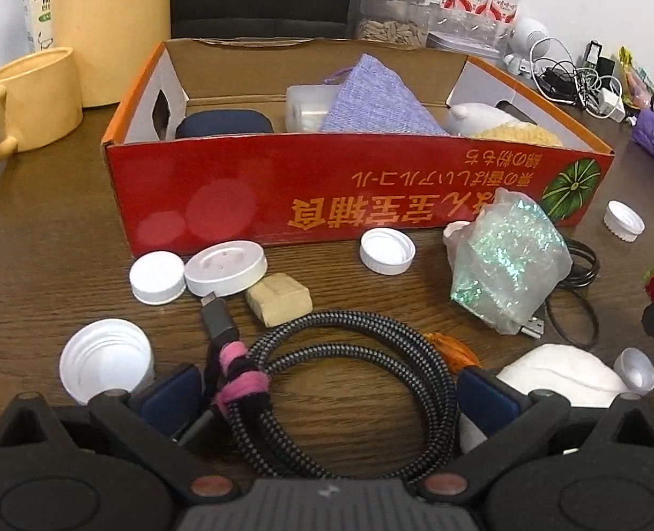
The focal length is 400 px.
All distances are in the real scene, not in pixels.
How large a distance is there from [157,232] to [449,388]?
15.7 cm

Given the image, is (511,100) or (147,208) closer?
(147,208)

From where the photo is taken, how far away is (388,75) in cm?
31.5

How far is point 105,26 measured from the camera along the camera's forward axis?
30.0 centimetres

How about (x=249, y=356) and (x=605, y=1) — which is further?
(x=605, y=1)

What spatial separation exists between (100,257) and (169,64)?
21.0cm

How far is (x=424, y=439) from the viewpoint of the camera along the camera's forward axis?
14.9cm

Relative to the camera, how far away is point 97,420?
0.251 ft

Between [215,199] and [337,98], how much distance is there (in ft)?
0.446

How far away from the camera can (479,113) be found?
300 millimetres

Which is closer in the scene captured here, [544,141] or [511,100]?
[544,141]

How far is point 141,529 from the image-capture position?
0.044 metres

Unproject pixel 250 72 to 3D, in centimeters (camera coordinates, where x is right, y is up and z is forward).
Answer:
(-7.5, 18.7, 35.1)

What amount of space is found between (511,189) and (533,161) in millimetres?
24

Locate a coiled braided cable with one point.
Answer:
(344, 384)

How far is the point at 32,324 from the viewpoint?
16.4 cm

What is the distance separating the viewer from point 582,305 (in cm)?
21.6

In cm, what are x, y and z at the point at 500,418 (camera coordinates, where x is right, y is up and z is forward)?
(5.1, -4.5, 10.3)
